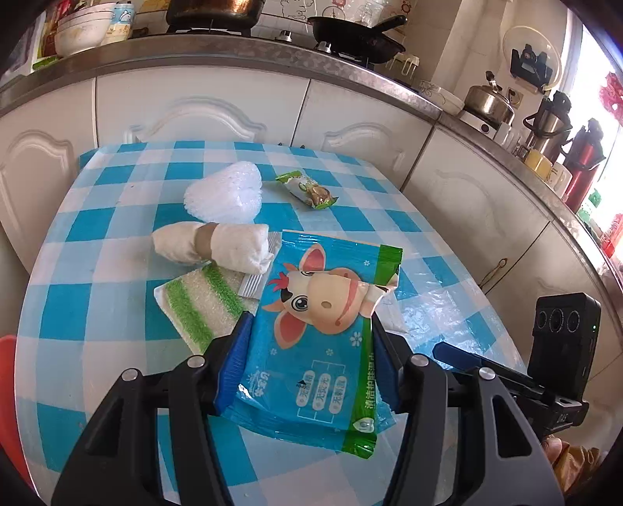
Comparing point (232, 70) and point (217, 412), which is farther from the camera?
point (232, 70)

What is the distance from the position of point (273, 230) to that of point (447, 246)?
0.311 meters

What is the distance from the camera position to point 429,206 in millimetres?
634

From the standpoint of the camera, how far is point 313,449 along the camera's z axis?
0.399 feet

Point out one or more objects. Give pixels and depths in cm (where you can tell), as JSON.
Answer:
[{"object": "checked table", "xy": [97, 311]}, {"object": "green snack wrapper", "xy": [310, 189], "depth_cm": 30.7}, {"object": "green-striped sponge", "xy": [199, 308], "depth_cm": 15.0}, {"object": "white foam net", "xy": [226, 191]}, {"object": "rolled white cloth", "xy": [218, 245], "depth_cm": 15.9}, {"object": "steel counter", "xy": [234, 51]}]

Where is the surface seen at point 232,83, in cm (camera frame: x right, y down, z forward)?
(-13.4, -30.3, 32.8)

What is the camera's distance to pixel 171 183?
0.880 feet

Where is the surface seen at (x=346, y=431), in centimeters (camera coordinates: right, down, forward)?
(1.6, 7.2, 7.6)

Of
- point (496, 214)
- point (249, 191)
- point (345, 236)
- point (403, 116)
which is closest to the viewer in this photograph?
point (249, 191)

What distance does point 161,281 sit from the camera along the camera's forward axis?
0.571ft

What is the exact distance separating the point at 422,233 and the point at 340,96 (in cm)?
32.7

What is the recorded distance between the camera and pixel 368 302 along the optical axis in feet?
0.379

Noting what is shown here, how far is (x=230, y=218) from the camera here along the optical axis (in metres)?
0.200

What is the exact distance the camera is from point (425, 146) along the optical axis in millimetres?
607

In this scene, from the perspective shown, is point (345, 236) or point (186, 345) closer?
point (186, 345)

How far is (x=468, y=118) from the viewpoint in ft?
1.918

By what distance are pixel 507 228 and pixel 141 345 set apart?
678 millimetres

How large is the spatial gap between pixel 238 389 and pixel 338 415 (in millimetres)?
43
